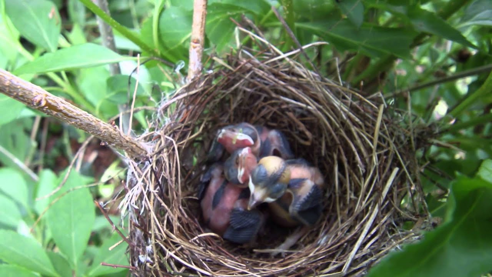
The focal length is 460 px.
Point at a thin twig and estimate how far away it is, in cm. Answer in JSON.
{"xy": [134, 96], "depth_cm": 18.9}
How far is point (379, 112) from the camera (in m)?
0.202
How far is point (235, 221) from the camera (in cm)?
20.7
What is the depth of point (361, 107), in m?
0.211
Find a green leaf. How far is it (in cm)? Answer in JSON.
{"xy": [363, 37], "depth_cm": 19.7}
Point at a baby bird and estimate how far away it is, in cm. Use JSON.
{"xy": [288, 193], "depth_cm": 21.7}
